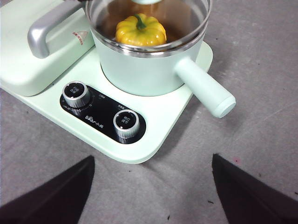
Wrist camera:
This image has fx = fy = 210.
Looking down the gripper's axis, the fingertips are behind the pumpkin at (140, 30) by 23.0 cm.
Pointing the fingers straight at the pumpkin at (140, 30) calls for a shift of 1.8 cm to the left and 7.1 cm up.
